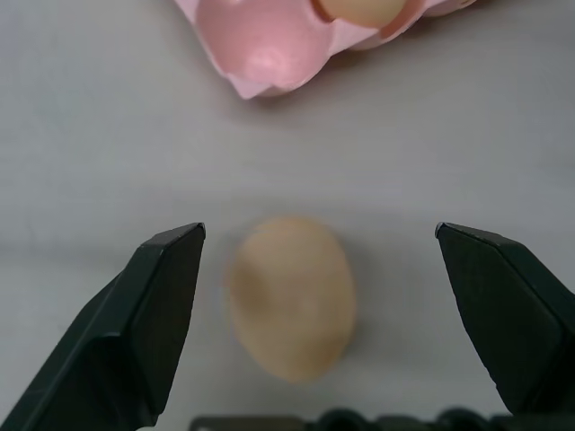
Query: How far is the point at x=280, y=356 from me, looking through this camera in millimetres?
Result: about 106 mm
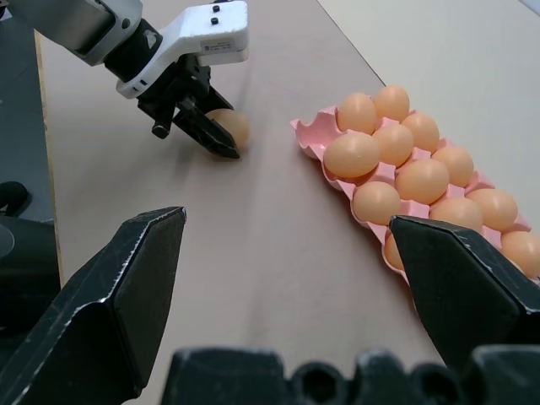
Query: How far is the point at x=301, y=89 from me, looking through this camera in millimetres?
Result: about 398 mm
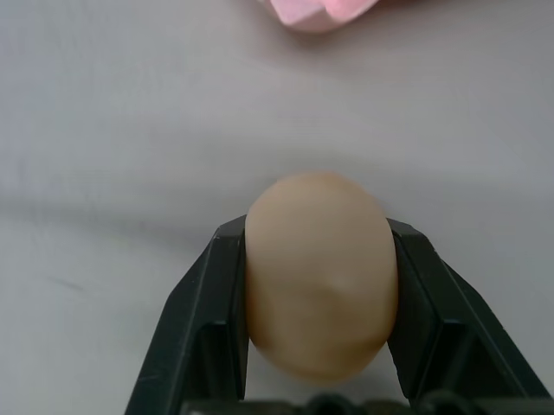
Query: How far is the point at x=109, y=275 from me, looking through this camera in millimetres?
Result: about 97 mm
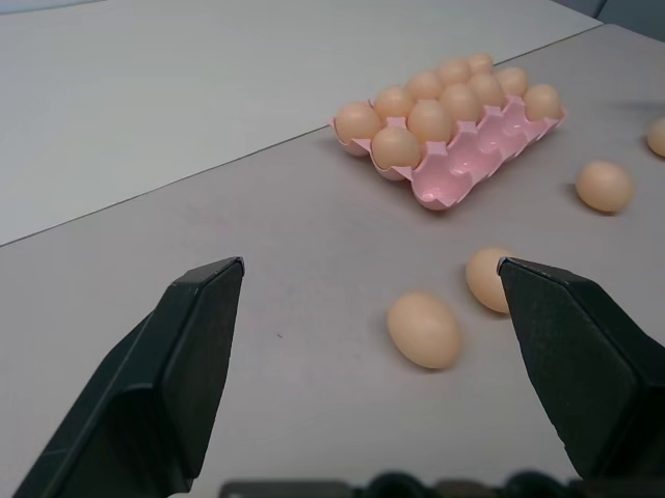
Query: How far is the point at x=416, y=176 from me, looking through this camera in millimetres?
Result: about 333 mm
